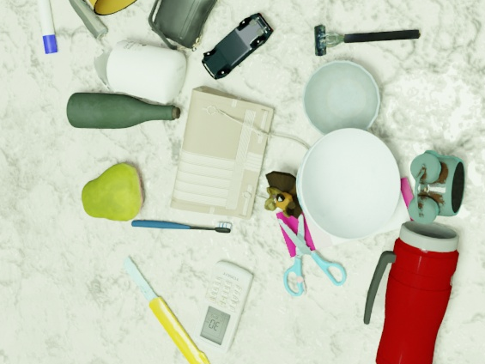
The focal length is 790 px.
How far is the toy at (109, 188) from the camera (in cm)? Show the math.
Opposite edges: (81, 192), (143, 192)
True size across the line of sight ≈ 9.5 cm
Apparent size = 143 - 81 = 62 px
Depth = focal length * true size / apparent size = 790 * 9.5 / 62 = 121.0 cm
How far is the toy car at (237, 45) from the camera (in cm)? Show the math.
Opposite edges: (207, 71), (266, 21)
True size across the line of sight ≈ 11.0 cm
Apparent size = sqrt((266 - 207)^2 + (71 - 21)^2) = 77 px
Depth = focal length * true size / apparent size = 790 * 11.0 / 77 = 112.9 cm
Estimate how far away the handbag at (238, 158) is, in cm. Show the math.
Opposite edges: (247, 99), (224, 217)
True size across the line of sight ≈ 17.2 cm
Apparent size = sqrt((247 - 224)^2 + (217 - 99)^2) = 120 px
Depth = focal length * true size / apparent size = 790 * 17.2 / 120 = 113.2 cm
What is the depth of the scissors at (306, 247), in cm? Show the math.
Opposite edges: (298, 215), (298, 296)
True size across the line of sight ≈ 11.4 cm
Apparent size = 296 - 215 = 81 px
Depth = focal length * true size / apparent size = 790 * 11.4 / 81 = 111.2 cm
